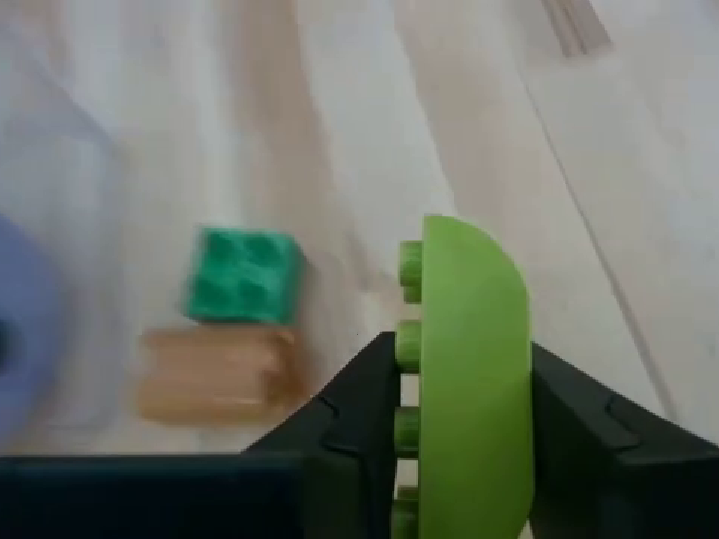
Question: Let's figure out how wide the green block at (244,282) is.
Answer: around 34mm

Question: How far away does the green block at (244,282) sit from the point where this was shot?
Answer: around 160mm

